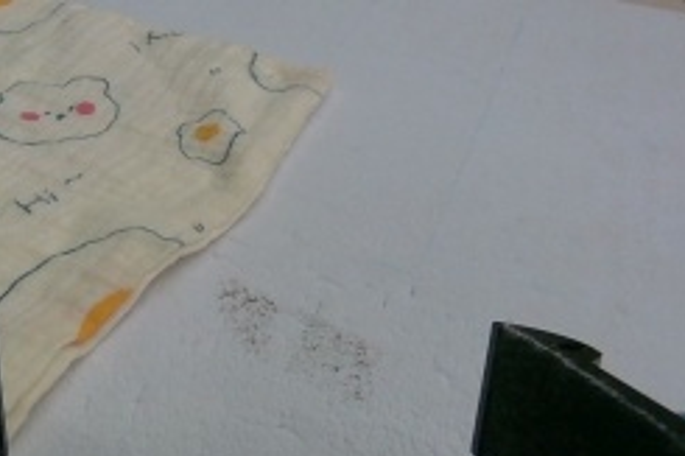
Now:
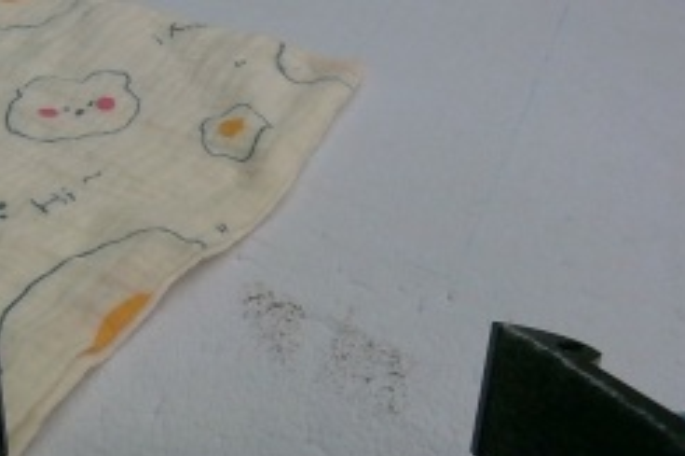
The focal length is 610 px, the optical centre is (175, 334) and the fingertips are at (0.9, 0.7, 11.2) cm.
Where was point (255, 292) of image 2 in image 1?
[231, 288]
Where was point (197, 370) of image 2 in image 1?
[175, 361]
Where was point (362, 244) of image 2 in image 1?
[330, 243]
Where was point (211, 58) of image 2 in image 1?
[187, 65]
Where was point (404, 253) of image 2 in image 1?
[369, 251]
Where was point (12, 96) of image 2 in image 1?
out of view
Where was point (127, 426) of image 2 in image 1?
[110, 414]
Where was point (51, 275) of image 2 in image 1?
[36, 272]
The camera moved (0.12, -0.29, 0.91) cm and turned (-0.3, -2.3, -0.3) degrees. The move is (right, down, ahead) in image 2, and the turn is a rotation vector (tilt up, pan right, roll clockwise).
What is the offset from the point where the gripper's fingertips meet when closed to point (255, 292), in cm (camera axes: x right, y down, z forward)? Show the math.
In image 1: (231, 288)
Lens distortion: small
Without the rotation = (231, 288) rotated by (0.3, 2.3, 0.3) degrees = (256, 285)
Parallax in y = 285 - 292 = -7 px, too small to triangulate
Depth by eye ≈ 17.6 cm
Right of the camera = (x - centre x) * depth / focal length = (255 - 175) * 17.6 / 610 = 2.3 cm
Down from the camera = (y - centre y) * depth / focal length = (292 - 334) * 17.6 / 610 = -1.2 cm
From the fingertips = (right, down, depth) - fingertips = (2.3, -1.2, 17.6) - (0.9, 0.7, 11.2) = (1.4, -1.9, 6.4) cm
Is that point where the fingertips would close? no
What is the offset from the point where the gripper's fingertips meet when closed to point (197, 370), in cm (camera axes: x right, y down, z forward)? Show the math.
In image 1: (175, 361)
Lens distortion: small
Without the rotation = (175, 361) rotated by (0.3, 2.3, 0.3) degrees = (199, 358)
Parallax in y = 358 - 370 = -12 px
Pixels from centre = 358 - 334 = 24 px
Depth = (focal length * move down - pixels from centre * move ahead) / parallax = (610 * (-0.29) - 24 * 0.91) / (-12) = (-176.9 - 21.84) / (-12) = -198.74 / (-12) = 16.6 cm
Right of the camera = (x - centre x) * depth / focal length = (197 - 175) * 16.6 / 610 = 0.6 cm
Down from the camera = (y - centre y) * depth / focal length = (370 - 334) * 16.6 / 610 = 1.0 cm
From the fingertips = (right, down, depth) - fingertips = (0.6, 1.0, 16.6) - (0.9, 0.7, 11.2) = (-0.3, 0.3, 5.4) cm
Is that point where the fingertips would close? no
